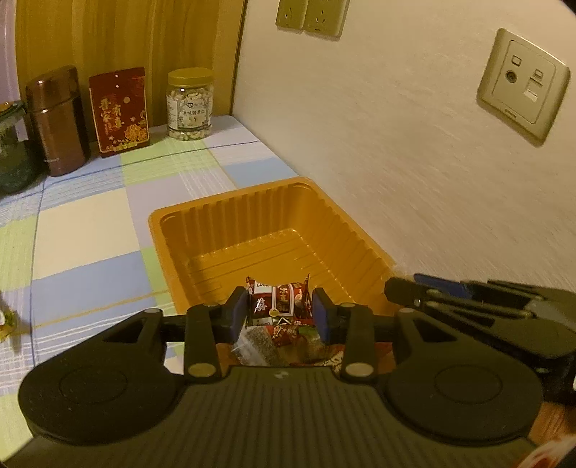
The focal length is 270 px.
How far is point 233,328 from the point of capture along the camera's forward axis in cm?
10.0

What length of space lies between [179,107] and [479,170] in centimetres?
49.8

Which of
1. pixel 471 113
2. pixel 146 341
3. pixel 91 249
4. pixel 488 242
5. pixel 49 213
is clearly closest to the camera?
pixel 146 341

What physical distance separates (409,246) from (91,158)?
57.6 cm

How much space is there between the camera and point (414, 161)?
285 millimetres

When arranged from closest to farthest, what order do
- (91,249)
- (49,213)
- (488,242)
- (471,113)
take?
(471,113) < (488,242) < (91,249) < (49,213)

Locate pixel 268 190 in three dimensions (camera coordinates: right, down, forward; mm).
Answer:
(-14, -46, 328)

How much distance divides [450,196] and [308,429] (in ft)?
0.961

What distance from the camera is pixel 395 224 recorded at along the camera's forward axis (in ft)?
1.100

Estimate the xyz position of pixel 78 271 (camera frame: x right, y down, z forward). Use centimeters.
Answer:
(-25.0, 5.5, 26.4)

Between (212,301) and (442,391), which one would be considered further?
(212,301)

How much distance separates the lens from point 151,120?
524mm

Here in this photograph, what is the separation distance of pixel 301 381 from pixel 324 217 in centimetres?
28.3

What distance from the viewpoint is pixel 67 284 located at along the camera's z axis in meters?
0.247

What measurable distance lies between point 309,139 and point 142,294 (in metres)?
0.343

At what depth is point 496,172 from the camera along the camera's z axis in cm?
20.1

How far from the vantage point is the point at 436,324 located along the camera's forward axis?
0.259 feet

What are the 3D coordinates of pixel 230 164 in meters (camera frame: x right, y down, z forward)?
(-0.088, -0.114, 0.470)

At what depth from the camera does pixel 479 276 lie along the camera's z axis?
24.2cm

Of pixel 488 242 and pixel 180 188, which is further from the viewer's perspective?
pixel 180 188

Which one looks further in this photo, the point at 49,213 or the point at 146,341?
the point at 49,213

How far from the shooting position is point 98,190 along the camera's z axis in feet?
1.217

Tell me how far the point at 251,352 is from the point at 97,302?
182 millimetres
